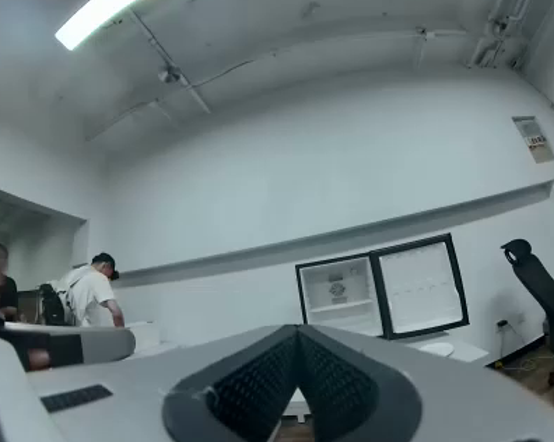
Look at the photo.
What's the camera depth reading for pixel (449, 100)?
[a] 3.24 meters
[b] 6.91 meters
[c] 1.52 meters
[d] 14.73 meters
[c]
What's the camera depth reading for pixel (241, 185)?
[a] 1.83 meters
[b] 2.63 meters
[a]
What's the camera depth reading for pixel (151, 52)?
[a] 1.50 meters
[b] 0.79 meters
[a]
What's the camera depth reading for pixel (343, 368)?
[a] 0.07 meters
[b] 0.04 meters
[a]
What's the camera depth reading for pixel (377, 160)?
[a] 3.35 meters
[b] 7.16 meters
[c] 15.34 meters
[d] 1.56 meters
[d]
